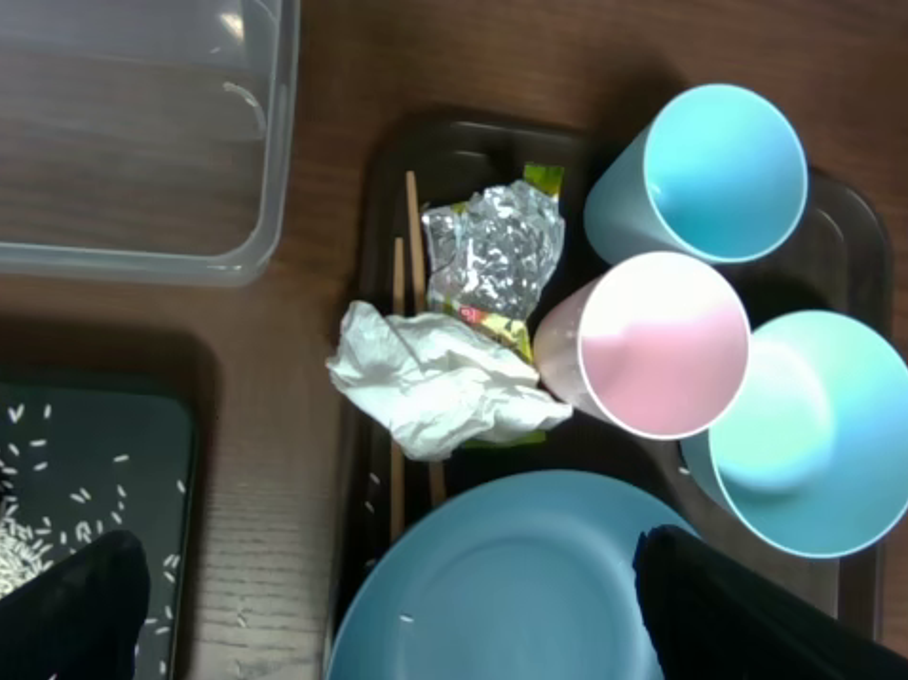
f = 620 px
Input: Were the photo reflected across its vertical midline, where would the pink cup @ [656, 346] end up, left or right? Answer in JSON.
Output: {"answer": "left"}
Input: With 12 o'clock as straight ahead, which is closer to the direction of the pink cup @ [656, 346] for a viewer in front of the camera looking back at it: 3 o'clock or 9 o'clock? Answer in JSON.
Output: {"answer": "9 o'clock"}
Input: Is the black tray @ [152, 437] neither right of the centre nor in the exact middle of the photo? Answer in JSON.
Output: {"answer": "yes"}
